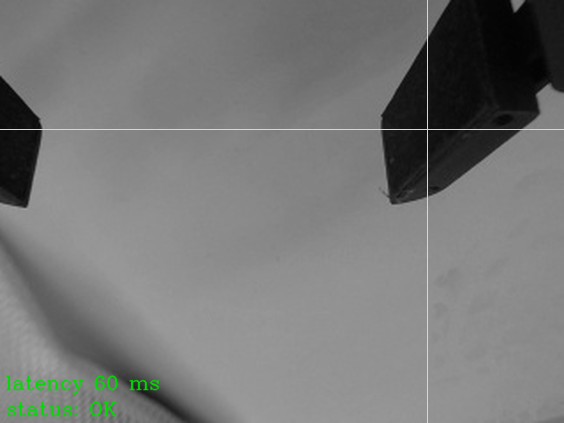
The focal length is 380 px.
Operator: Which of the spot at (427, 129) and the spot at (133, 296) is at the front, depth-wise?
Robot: the spot at (427, 129)
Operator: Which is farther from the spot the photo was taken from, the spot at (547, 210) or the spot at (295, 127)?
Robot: the spot at (547, 210)
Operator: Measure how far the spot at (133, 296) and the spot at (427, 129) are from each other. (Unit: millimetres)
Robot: 143 millimetres
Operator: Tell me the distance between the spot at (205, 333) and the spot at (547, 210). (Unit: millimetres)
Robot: 160 millimetres
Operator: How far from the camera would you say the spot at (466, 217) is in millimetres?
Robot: 161 millimetres
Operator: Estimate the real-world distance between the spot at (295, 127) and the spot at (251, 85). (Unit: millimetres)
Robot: 21 millimetres
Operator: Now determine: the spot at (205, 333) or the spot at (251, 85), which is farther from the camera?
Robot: the spot at (205, 333)
